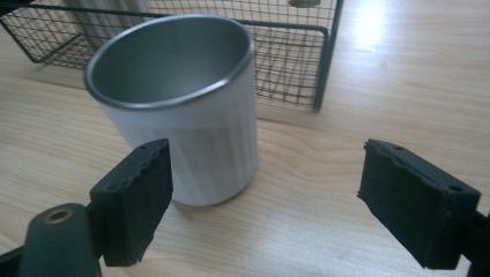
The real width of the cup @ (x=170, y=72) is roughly 7 centimeters.
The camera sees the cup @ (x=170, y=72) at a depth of 18 centimeters.
